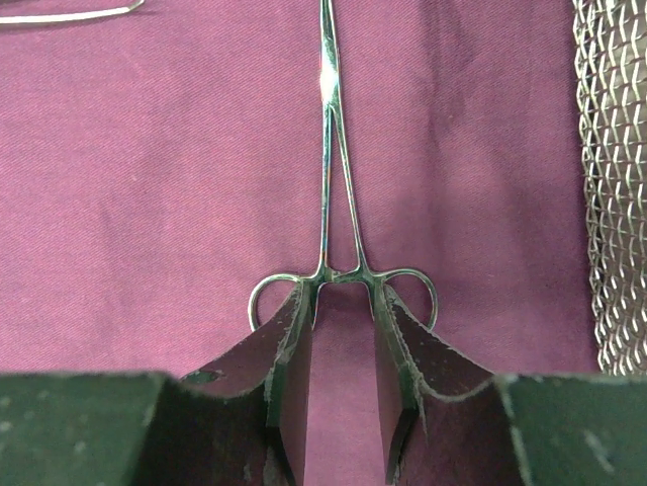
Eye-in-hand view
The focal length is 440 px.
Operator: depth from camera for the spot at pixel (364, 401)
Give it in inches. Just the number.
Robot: 6.3
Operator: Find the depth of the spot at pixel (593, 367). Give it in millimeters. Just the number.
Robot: 157
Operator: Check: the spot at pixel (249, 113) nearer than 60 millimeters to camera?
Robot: no
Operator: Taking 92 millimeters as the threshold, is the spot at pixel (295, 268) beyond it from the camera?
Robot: yes
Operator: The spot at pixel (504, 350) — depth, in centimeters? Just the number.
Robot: 15.6
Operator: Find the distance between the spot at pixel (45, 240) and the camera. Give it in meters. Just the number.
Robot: 0.152
